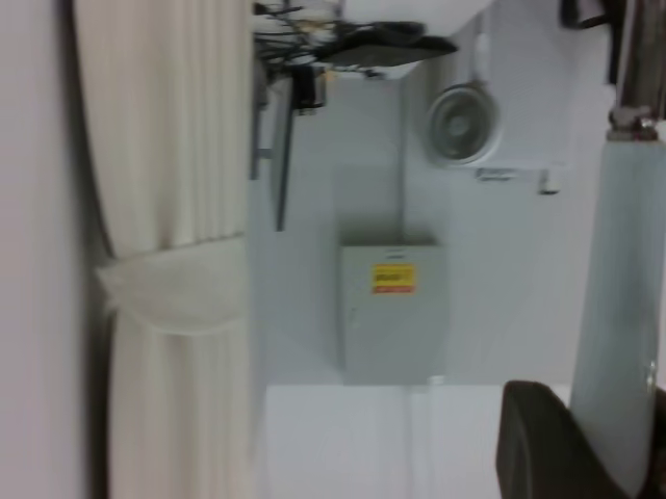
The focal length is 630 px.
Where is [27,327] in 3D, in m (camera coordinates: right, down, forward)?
(-0.280, 0.069, 0.597)

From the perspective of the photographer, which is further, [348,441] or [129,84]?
[348,441]

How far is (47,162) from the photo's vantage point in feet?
2.070

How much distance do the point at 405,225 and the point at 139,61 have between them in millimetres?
2948

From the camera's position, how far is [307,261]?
3.576 m

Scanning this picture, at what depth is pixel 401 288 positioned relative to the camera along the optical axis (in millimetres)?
3592

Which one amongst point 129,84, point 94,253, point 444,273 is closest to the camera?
point 129,84

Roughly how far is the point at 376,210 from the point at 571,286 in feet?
3.875

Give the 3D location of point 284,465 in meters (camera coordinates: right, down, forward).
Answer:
(-0.250, 1.229, 3.702)

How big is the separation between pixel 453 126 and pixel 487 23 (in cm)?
57.6

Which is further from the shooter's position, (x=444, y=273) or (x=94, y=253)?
(x=444, y=273)

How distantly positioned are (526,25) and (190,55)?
2899 millimetres

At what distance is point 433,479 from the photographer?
12.192 ft

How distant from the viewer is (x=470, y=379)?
365.6 cm

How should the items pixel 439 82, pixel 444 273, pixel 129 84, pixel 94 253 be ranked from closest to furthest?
pixel 129 84 < pixel 94 253 < pixel 439 82 < pixel 444 273

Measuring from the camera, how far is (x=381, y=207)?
3536 mm

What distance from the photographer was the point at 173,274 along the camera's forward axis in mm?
768

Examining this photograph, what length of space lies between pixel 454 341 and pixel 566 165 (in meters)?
1.135

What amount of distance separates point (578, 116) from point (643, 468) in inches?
135.76

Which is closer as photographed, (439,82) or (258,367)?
(439,82)

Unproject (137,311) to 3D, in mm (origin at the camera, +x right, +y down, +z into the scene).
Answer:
(-229, 69, 768)

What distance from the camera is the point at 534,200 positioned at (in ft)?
11.554

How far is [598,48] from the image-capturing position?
3210mm
